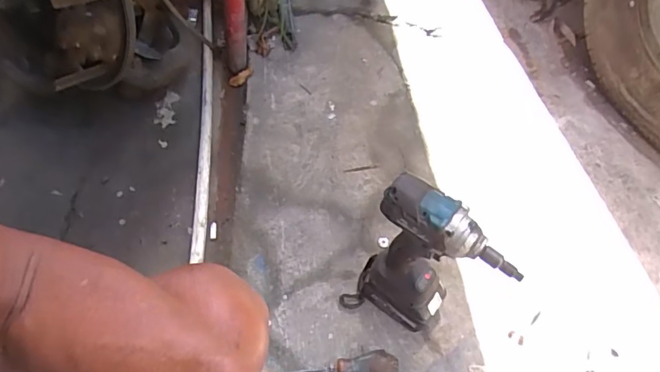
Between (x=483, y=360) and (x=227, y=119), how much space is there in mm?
612

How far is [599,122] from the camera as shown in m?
1.01

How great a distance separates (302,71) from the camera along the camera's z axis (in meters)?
0.99

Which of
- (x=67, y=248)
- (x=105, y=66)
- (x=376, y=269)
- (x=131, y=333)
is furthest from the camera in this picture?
(x=105, y=66)

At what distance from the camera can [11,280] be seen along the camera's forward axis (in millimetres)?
286

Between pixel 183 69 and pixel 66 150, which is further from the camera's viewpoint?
pixel 183 69

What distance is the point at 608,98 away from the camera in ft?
3.35

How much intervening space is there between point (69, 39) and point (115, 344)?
616 mm

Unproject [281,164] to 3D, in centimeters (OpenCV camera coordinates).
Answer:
(-8.9, -3.9, 86.1)

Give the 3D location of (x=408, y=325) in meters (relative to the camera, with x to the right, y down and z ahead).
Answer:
(0.114, 0.204, 0.693)

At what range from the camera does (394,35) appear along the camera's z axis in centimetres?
107.3

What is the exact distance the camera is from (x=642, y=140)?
3.190 ft

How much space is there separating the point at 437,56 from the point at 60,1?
2.467 feet

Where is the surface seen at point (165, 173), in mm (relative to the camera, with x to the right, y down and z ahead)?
(-292, -23, 842)

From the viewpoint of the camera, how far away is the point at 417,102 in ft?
3.46

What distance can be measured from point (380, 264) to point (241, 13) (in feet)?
1.75

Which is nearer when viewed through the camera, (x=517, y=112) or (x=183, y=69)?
(x=183, y=69)

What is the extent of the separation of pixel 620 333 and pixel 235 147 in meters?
0.70

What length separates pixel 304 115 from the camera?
0.93 m

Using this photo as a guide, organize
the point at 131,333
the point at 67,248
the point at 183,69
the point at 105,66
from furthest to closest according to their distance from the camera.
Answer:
the point at 183,69, the point at 105,66, the point at 67,248, the point at 131,333

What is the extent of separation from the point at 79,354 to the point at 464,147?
834 mm

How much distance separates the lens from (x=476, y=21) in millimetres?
1132

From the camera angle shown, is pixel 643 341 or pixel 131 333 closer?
pixel 131 333
